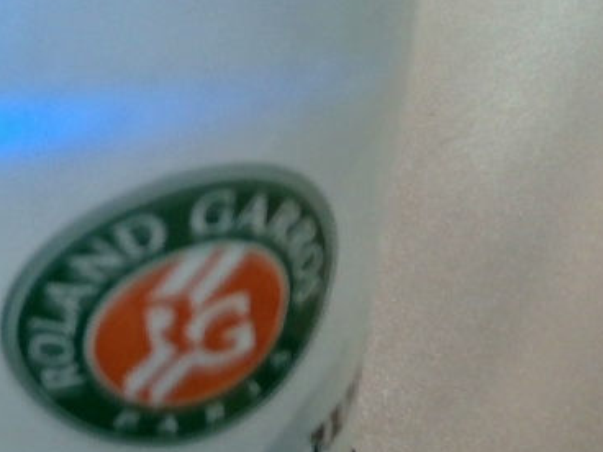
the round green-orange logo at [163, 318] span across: 4.0 cm
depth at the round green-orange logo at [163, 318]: 7.1 cm
